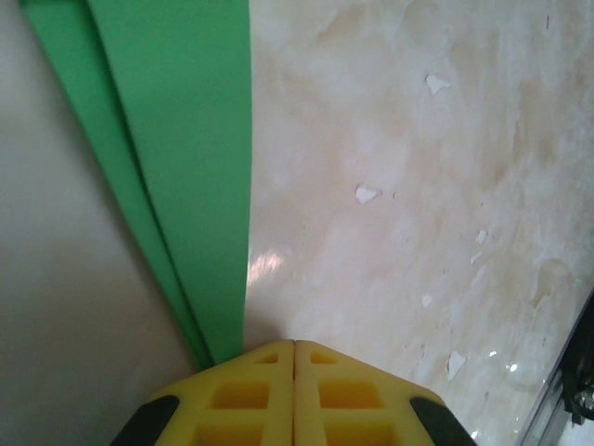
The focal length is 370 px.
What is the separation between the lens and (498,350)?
0.186 metres

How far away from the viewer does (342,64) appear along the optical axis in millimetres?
98

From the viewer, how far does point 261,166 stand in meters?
0.085

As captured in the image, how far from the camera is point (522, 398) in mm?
216

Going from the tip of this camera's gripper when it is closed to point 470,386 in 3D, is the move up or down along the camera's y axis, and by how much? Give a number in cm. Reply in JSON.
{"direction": "down", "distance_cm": 4.0}

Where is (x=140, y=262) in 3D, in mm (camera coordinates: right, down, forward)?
(-29, 7, 70)

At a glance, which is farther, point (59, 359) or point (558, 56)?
point (558, 56)

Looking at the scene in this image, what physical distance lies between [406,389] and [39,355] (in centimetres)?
6.5

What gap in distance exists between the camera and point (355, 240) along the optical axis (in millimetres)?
108

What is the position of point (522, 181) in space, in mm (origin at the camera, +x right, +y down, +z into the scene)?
(119, -23, 185)

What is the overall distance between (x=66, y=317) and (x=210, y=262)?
27 mm

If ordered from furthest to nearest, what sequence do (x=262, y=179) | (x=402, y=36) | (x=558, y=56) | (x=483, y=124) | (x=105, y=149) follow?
(x=558, y=56) > (x=483, y=124) > (x=402, y=36) > (x=262, y=179) > (x=105, y=149)

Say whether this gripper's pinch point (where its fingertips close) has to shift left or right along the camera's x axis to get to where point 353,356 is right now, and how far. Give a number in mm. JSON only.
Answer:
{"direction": "right", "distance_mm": 18}

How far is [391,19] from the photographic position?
10.9 centimetres

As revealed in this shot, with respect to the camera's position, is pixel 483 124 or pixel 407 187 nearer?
pixel 407 187

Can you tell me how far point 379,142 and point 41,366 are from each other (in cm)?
9.8

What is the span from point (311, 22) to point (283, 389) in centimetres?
8.4

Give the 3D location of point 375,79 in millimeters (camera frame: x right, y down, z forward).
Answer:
(25, -43, 107)

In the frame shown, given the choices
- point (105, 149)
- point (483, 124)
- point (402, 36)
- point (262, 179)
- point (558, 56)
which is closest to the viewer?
point (105, 149)

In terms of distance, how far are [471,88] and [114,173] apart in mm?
138

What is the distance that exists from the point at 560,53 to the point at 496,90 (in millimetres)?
83

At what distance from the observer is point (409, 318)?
0.130 m

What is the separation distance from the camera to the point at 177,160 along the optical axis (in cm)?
6.9

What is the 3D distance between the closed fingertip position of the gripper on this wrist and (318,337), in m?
0.012

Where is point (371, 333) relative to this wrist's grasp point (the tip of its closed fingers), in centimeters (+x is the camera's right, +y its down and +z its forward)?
(2.5, 0.0, 2.3)

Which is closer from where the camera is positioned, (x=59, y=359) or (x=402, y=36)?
(x=59, y=359)

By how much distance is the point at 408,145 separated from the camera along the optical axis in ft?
0.396
